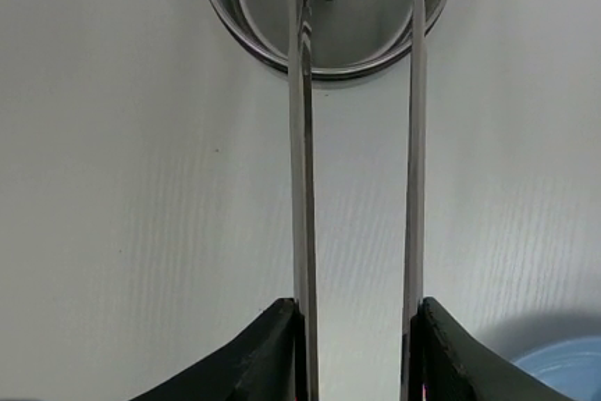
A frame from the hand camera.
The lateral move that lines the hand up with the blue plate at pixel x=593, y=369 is 147 mm right.
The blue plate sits 333 mm from the camera.
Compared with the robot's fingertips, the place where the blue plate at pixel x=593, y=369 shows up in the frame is lower.
